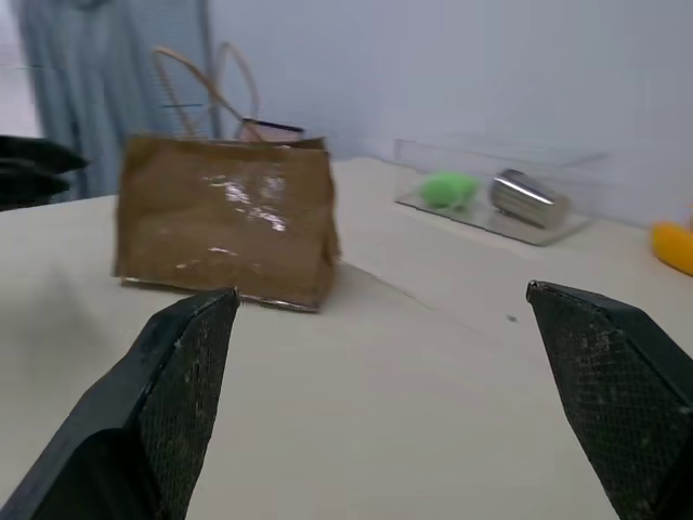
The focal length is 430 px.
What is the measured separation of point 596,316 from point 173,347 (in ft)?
0.240

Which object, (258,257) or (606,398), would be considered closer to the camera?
(606,398)

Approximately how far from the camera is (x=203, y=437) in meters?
0.078

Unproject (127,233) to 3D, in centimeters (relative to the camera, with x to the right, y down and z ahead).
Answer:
(-19.2, -2.4, 38.3)

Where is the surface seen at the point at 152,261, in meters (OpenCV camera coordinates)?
(-0.167, 0.001, 0.377)

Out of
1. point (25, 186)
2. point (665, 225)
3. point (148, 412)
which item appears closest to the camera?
point (148, 412)

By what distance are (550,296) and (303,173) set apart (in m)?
0.284

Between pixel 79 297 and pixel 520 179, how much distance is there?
20.27 inches

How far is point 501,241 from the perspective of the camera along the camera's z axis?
1.571 feet

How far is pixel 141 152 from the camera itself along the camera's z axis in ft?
1.250

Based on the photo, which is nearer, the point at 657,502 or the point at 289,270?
the point at 657,502

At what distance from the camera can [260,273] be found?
1.163ft

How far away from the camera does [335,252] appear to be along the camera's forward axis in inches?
14.64

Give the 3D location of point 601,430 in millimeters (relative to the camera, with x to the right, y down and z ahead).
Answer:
(46, 30, 74)

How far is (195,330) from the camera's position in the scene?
76 millimetres

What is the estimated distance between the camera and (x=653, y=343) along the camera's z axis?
67 millimetres

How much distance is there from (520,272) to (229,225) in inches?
10.92

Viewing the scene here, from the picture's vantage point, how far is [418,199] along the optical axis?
611 mm

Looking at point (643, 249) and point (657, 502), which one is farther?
point (643, 249)

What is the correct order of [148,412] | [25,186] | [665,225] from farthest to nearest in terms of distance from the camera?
[665,225] → [25,186] → [148,412]

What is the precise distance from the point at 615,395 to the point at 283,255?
0.979ft

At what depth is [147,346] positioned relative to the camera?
2.73 inches

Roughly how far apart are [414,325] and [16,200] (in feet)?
0.963
